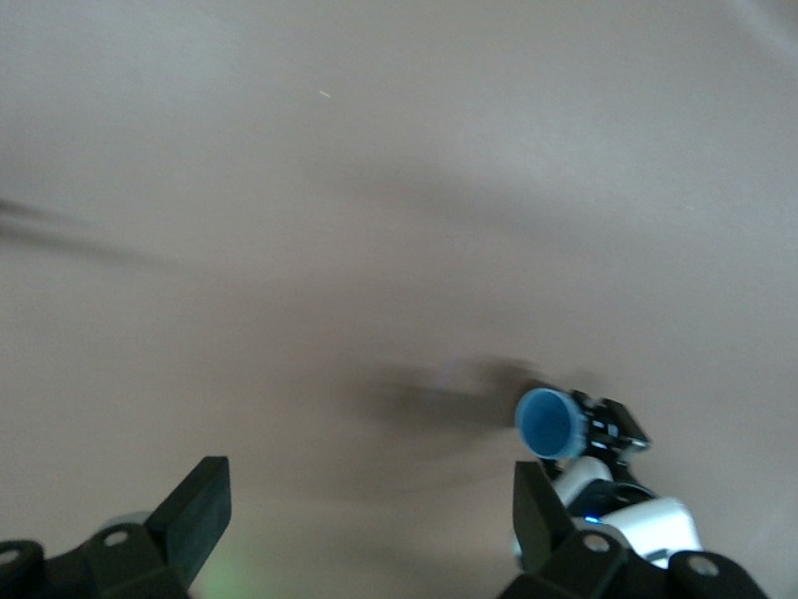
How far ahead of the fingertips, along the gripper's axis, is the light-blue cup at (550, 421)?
Estimated 36 centimetres.
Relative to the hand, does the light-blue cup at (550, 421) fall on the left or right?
I'm going with right.
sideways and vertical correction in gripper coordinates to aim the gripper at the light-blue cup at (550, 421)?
Shift 17 centimetres to the right and 10 centimetres down.
